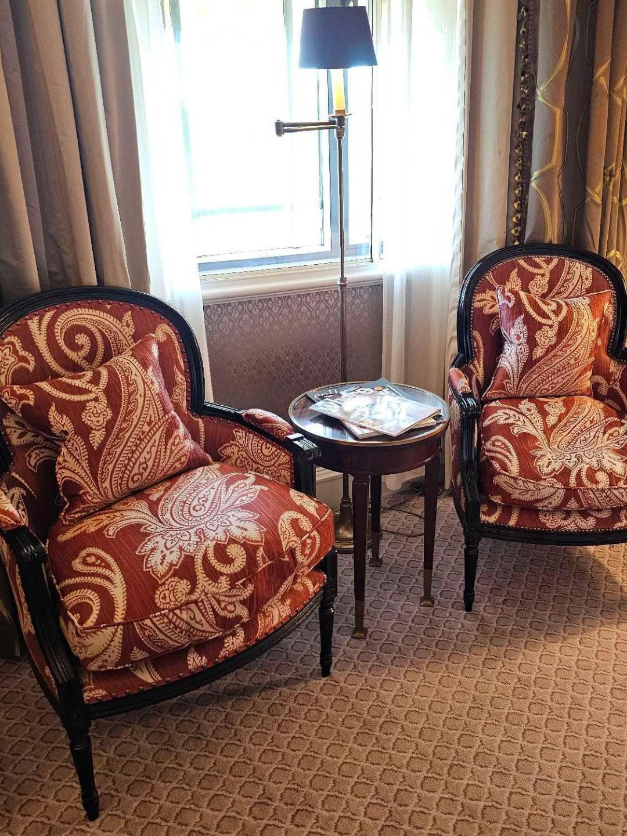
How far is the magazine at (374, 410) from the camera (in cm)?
217.2
